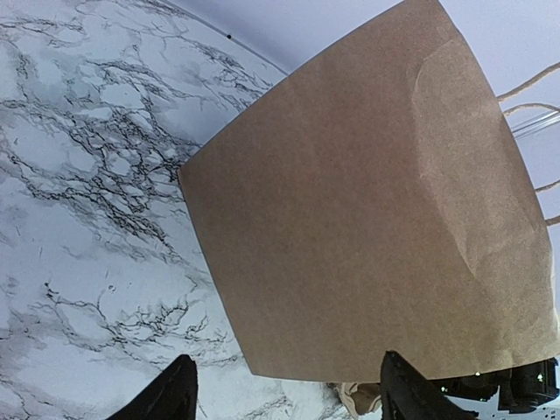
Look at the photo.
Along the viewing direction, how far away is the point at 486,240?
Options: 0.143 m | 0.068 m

0.143 m

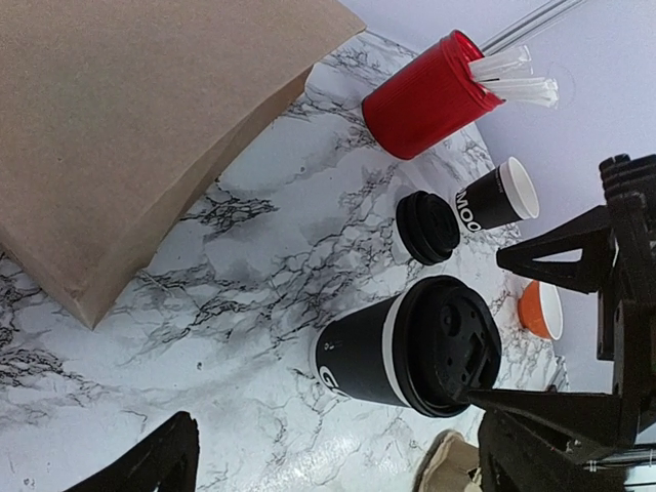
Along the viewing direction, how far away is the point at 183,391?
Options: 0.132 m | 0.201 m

0.201 m

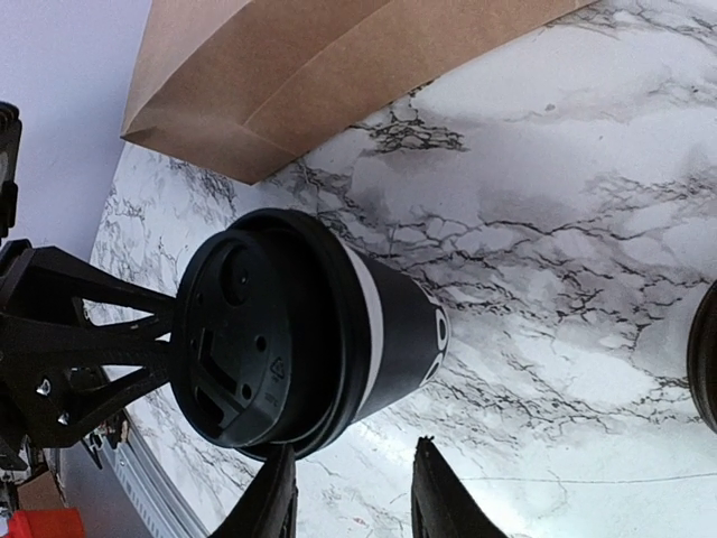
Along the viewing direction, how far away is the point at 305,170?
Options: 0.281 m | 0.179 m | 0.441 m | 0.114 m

0.281 m

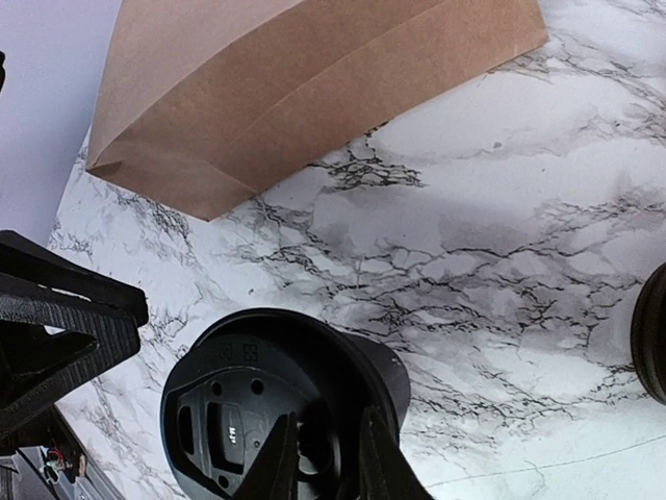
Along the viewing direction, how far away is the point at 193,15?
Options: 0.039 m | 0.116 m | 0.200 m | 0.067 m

0.200 m

